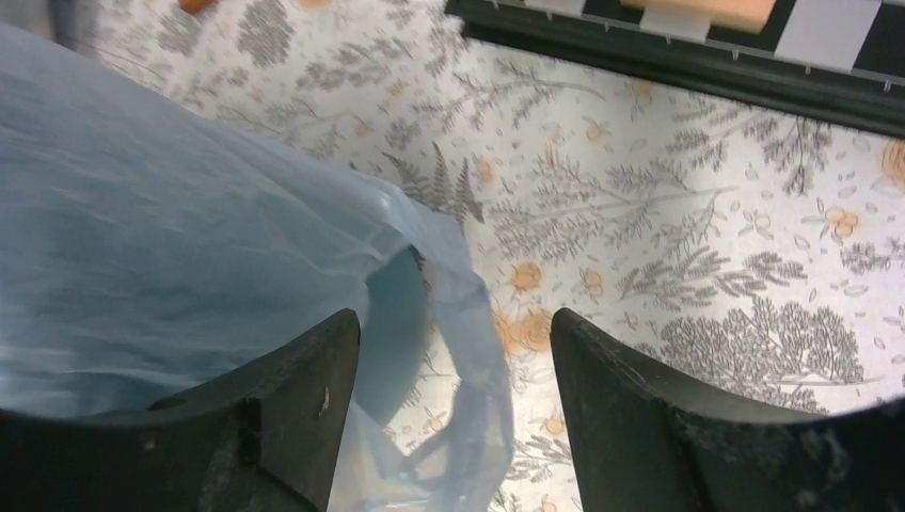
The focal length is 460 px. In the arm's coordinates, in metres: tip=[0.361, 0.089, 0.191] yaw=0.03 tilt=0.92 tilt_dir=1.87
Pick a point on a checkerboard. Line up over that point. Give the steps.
Checkerboard: pixel (819, 68)
Going straight down, the gripper lands at: (543, 287)
Gap right in the picture ≈ 0.149 m
Gap up in the picture ≈ 0.117 m
Picture right, in the arm's axes = (cos(yaw), sin(yaw)) = (cos(0.03), sin(0.03)) = (1.000, 0.030)
Picture up, in the arm's axes = (-sin(yaw), cos(yaw)) = (-0.030, 1.000)
Move = gap right · picture right + gap up · picture up = 0.149 · (1.000, 0.030) + 0.117 · (-0.030, 1.000) = (0.145, 0.121) m
Goal = tip + move = (0.361, 0.089) + (0.145, 0.121) = (0.506, 0.210) m
Distance to move = √(0.145² + 0.121²) = 0.189 m
Lined up to begin with (within 0.02 m)? 0.189 ≥ 0.02, so no
